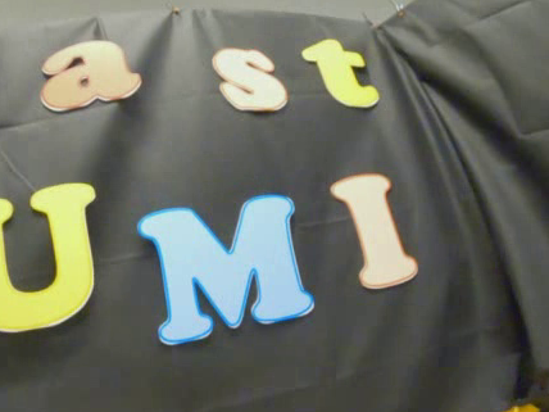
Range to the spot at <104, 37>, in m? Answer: 1.036
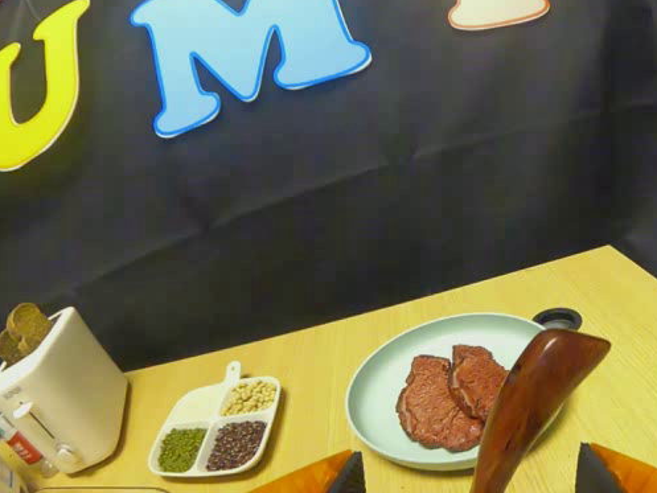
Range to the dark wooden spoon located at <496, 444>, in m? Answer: 0.113
